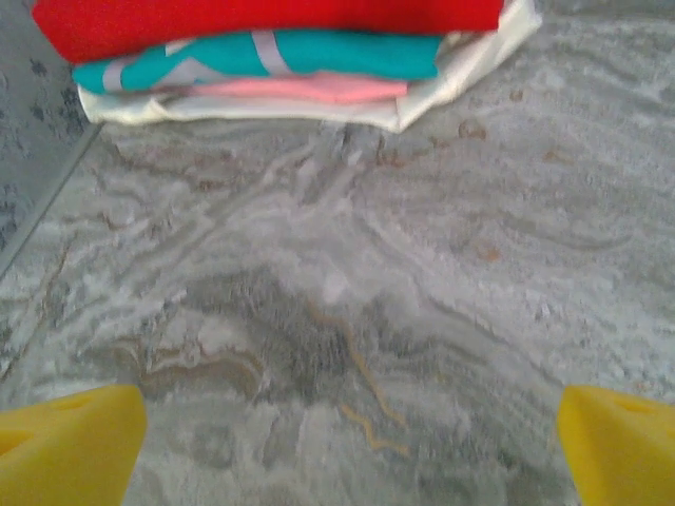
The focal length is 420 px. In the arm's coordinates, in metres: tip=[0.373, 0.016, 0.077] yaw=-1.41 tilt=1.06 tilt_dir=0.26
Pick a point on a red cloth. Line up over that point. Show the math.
Red cloth: pixel (90, 31)
Where the gripper would land: (376, 452)
Gap right in the picture ≈ -0.144 m
Gap up in the picture ≈ 0.205 m
Picture right, in the arm's axes = (cos(yaw), sin(yaw)) = (cos(-1.41), sin(-1.41)) = (0.160, -0.987)
Picture up, in the arm's axes = (-sin(yaw), cos(yaw)) = (0.987, 0.160)
Move = gap right × picture right + gap up × picture up = -0.144 × (0.160, -0.987) + 0.205 × (0.987, 0.160) = (0.179, 0.175) m
New position = tip + move = (0.373, 0.016) + (0.179, 0.175) = (0.552, 0.191) m
Length of the move = √(0.179² + 0.175²) = 0.250 m
Already lined up (within 0.02 m)? 0.250 ≥ 0.02, so no
